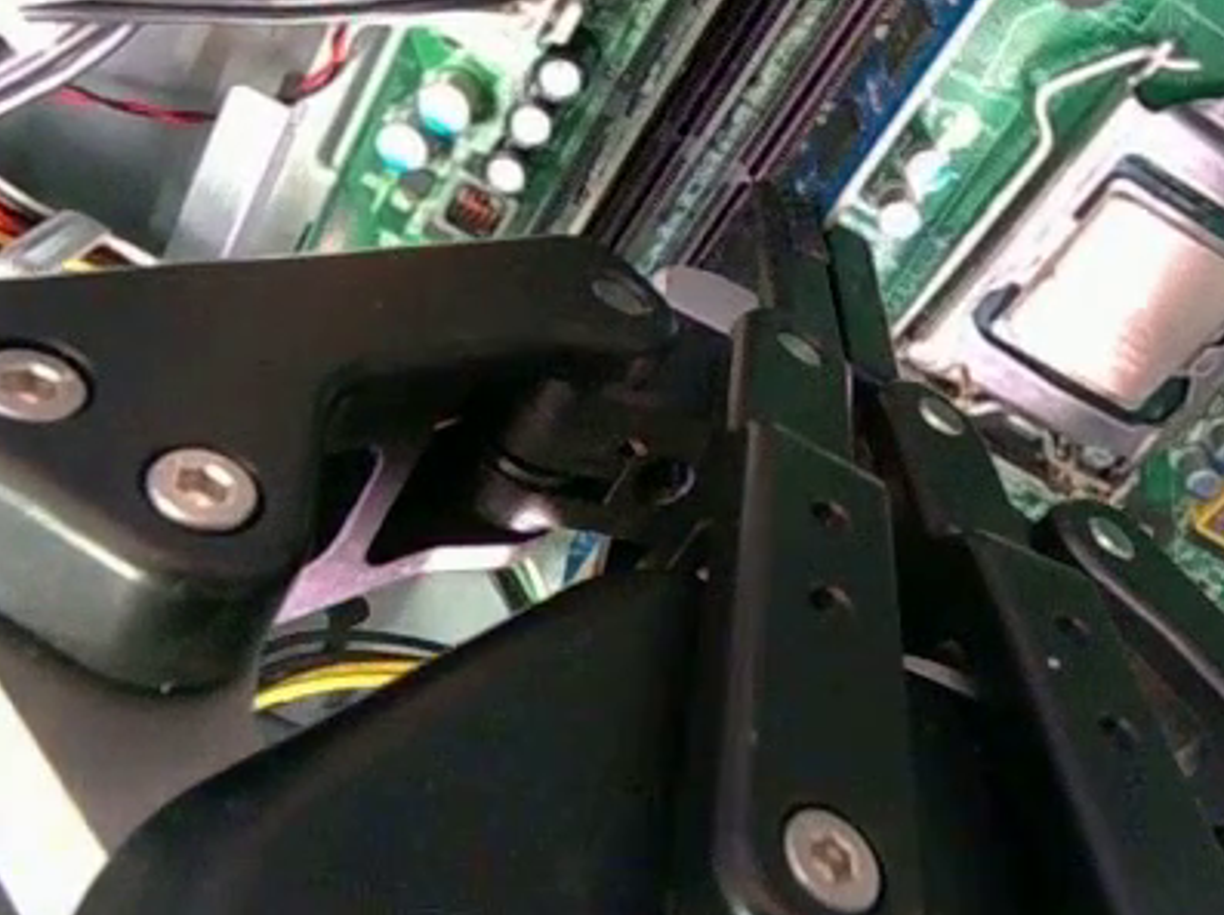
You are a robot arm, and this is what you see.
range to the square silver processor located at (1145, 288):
19.3 cm
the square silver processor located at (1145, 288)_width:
3.2 cm
